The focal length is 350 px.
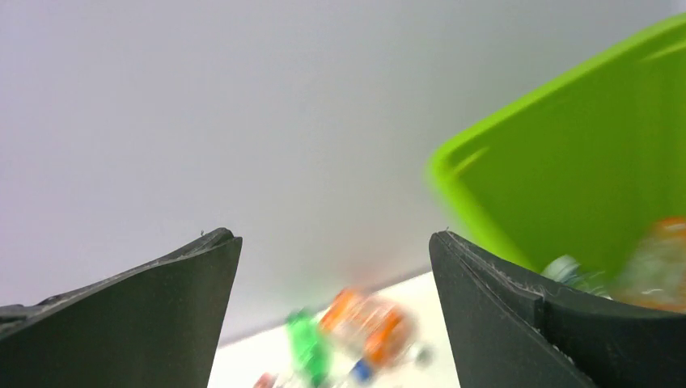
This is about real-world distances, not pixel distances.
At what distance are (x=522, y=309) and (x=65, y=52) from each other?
1.836 feet

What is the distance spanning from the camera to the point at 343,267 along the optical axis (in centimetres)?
70.6

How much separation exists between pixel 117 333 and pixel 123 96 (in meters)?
0.501

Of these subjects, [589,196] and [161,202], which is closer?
[589,196]

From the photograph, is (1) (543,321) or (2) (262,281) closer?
(1) (543,321)

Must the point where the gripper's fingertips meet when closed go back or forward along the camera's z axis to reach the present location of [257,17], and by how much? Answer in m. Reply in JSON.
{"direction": "forward", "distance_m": 0.268}

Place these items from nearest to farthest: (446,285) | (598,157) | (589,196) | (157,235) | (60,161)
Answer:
(446,285) < (598,157) < (589,196) < (60,161) < (157,235)

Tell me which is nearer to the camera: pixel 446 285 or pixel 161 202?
pixel 446 285

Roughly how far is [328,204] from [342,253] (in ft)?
0.400

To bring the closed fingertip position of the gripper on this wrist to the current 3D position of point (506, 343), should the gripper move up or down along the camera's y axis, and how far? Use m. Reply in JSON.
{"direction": "down", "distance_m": 0.018}

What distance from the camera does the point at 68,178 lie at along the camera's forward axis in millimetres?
549

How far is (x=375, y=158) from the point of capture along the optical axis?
560 millimetres

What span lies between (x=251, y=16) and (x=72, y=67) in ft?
0.803

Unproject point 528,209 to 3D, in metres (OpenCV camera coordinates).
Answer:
(0.216, 0.019, 0.401)

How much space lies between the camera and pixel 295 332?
2.300 feet

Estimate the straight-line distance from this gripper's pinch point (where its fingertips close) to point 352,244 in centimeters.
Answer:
52.6

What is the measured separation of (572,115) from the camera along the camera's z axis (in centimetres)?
35.4

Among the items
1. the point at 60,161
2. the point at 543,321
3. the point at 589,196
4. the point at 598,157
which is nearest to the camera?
the point at 543,321

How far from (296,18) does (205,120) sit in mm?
194

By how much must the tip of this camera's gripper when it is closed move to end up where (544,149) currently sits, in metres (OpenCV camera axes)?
(0.219, -0.065, 0.219)

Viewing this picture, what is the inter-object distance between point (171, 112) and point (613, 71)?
526 millimetres

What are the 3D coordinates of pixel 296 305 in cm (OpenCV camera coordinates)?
(-9.7, 24.5, 77.0)

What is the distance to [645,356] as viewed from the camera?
50 mm

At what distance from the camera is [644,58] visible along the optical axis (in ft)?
1.101

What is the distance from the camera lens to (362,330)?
0.625m

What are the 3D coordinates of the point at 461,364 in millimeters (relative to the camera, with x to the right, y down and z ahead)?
(40, 56, 114)

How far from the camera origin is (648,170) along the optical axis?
1.328 feet
